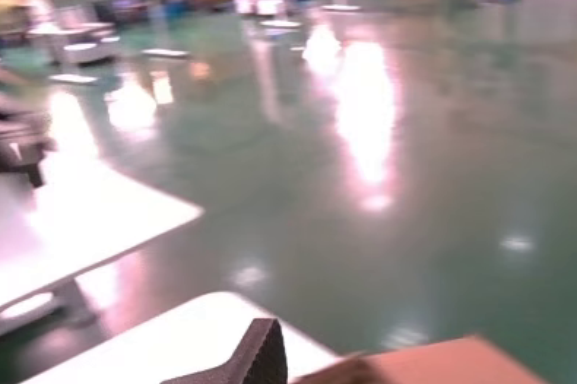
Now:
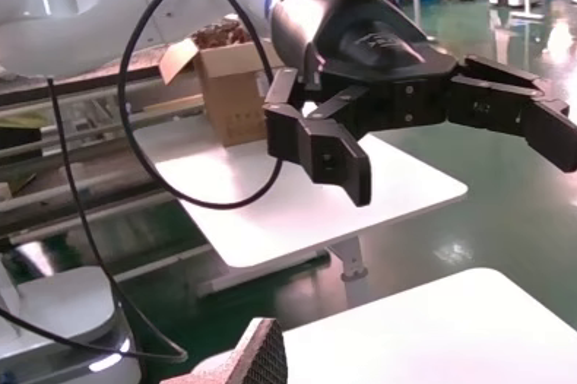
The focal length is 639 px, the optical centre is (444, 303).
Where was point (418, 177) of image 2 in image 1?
[148, 205]
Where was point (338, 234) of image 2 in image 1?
[53, 280]
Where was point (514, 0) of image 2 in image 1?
[268, 9]
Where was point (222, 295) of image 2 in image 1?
out of view
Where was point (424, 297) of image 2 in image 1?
[154, 332]
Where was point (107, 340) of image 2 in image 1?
out of view
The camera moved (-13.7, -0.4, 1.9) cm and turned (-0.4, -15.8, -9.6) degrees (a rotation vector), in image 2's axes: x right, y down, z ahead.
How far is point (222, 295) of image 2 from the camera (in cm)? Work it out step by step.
Match in image 1: out of view, so can't triangulate
Depth: about 214.4 cm
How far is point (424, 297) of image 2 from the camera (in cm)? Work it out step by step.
Match in image 1: (154, 332)
Lens distortion: small
Corrected for the turn = (154, 332) rotated by (0.4, 15.8, 9.6) degrees = (346, 295)
Parallax in x = 346 - 424 = -78 px
Pixels from centre = 346 - 444 = -98 px
Depth = (focal length * move right - pixels from centre * move ahead) / parallax = (639 * (-13.7) - (-98) * 1.9) / (-78) = (-8754.3 - (-186.2)) / (-78) = -8568.1 / (-78) = 109.8 cm
